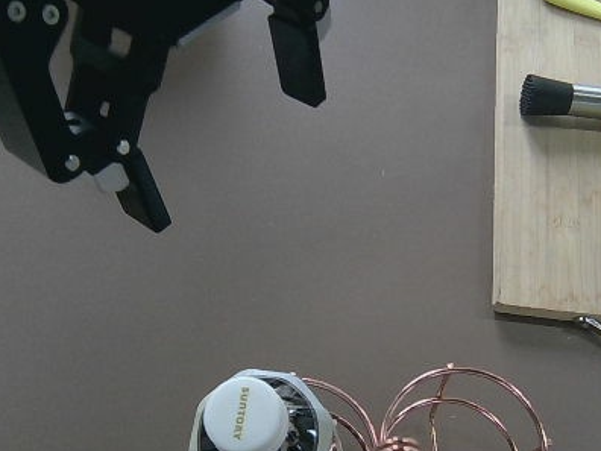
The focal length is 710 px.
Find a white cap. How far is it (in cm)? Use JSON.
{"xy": [246, 418], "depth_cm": 29.2}
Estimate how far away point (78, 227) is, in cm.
52.4
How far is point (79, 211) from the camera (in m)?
0.529
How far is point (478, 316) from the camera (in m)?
0.518
